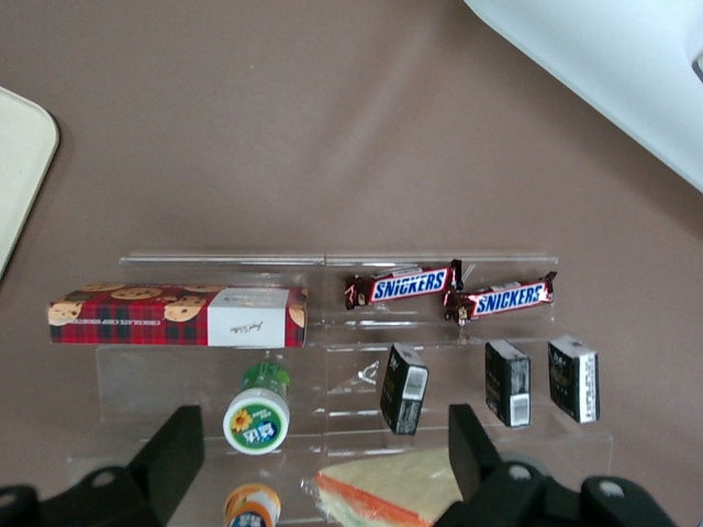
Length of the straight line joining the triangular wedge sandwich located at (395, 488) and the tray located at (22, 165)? 51.5 cm
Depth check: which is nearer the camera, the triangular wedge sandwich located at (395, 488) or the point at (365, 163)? The triangular wedge sandwich located at (395, 488)
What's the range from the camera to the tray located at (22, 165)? 46.6 cm
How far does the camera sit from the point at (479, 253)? 53.2 cm
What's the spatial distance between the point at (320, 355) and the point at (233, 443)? 18.2 cm
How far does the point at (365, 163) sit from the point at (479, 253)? 18.2 cm
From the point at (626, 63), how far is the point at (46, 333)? 74.5 cm
